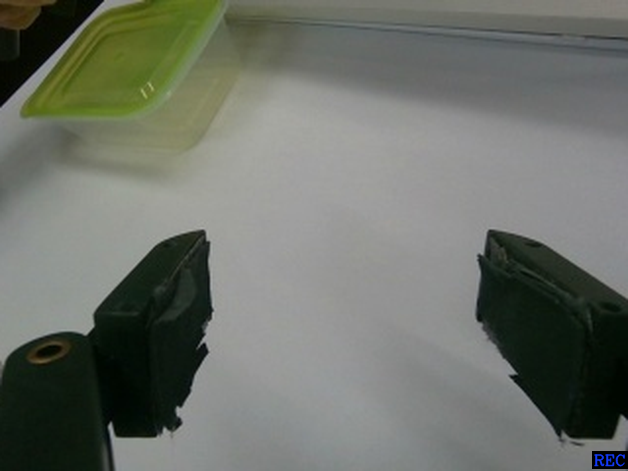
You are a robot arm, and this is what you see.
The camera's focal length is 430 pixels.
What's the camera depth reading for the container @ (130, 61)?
0.276 m.
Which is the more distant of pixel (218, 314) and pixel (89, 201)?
Pixel (89, 201).
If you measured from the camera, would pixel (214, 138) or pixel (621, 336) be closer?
It looks like pixel (621, 336) is nearer.
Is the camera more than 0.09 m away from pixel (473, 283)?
Yes.
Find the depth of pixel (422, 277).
Roughly 0.174 m.
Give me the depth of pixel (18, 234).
Somewhere near 0.317 m.
